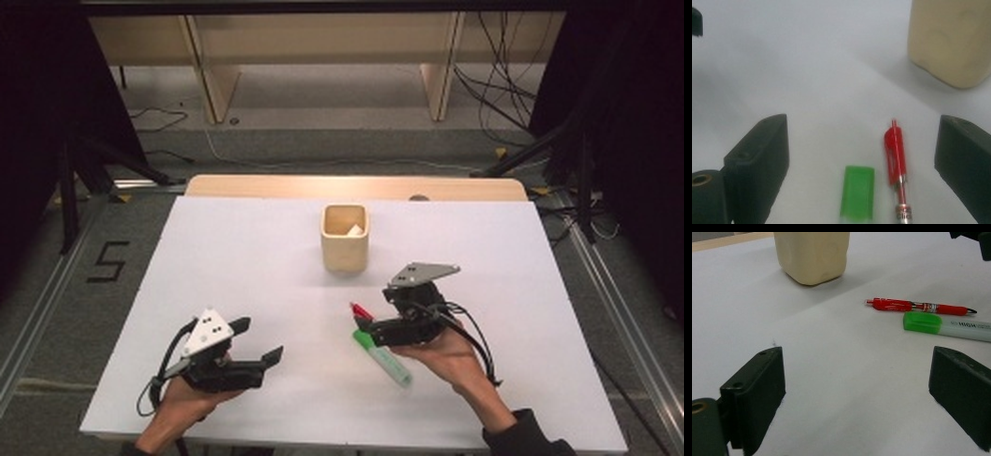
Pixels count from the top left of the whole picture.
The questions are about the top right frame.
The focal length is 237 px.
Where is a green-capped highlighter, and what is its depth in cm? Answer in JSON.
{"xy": [856, 200], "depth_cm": 17.5}
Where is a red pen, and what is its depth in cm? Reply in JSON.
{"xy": [897, 168], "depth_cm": 19.0}
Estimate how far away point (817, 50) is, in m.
0.292
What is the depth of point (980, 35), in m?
0.175
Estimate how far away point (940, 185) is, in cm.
18.8
